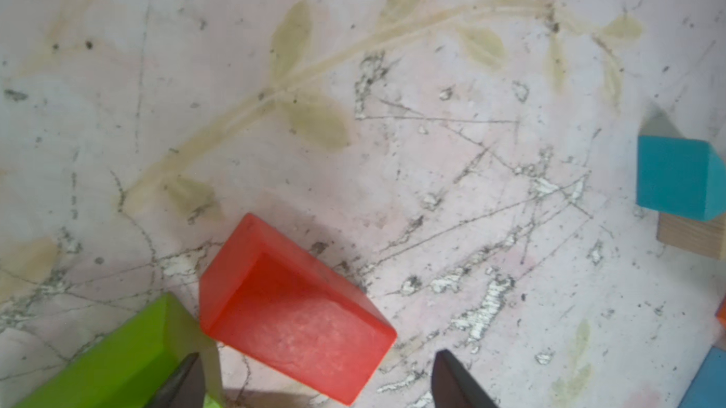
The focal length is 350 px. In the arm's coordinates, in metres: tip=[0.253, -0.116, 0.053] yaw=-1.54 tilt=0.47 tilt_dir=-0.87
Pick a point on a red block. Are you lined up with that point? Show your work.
Red block: pixel (292, 325)
Spot straight below the gripper: (303, 341)
Error right in the picture ≈ -0.004 m
Error up in the picture ≈ 0.006 m
Picture right, in the arm's axes = (cos(yaw), sin(yaw)) = (cos(-1.54), sin(-1.54)) = (0.031, -1.000)
Picture up, in the arm's axes = (-sin(yaw), cos(yaw)) = (1.000, 0.031)
Move = error right · picture right + error up · picture up = -0.004 · (0.031, -1.000) + 0.006 · (1.000, 0.031) = (0.006, 0.004) m
New position = tip + move = (0.253, -0.116) + (0.006, 0.004) = (0.259, -0.112) m
Distance to move = √(0.006² + 0.004²) = 0.007 m
Lined up (within 0.02 m)? 0.007 < 0.02, so yes
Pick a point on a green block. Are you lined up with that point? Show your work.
Green block: pixel (88, 406)
Spot straight below the gripper: (303, 341)
Error right in the picture ≈ -0.058 m
Error up in the picture ≈ -0.003 m
Picture right, in the arm's axes = (cos(yaw), sin(yaw)) = (cos(-1.54), sin(-1.54)) = (0.031, -1.000)
Picture up, in the arm's axes = (-sin(yaw), cos(yaw)) = (1.000, 0.031)
Move = error right · picture right + error up · picture up = -0.058 · (0.031, -1.000) + (-0.003) · (1.000, 0.031) = (-0.005, 0.058) m
New position = tip + move = (0.253, -0.116) + (-0.005, 0.058) = (0.248, -0.058) m
Distance to move = √((-0.005)² + 0.058²) = 0.058 m
Lined up (within 0.02 m)? 0.058 ≥ 0.02, so no
